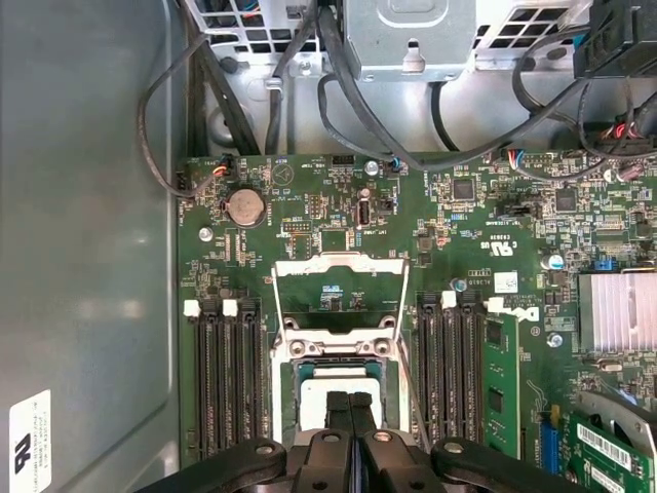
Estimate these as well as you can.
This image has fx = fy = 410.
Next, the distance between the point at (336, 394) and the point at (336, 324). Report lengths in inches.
That's roughly 3.1 inches.
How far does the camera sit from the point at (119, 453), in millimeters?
Looks like 168 millimeters.
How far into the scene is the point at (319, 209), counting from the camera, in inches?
9.1 inches or so.
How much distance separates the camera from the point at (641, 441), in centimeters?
I'd estimate 16.2 centimeters.
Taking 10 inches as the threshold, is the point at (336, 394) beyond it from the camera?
no
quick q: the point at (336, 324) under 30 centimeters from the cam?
yes
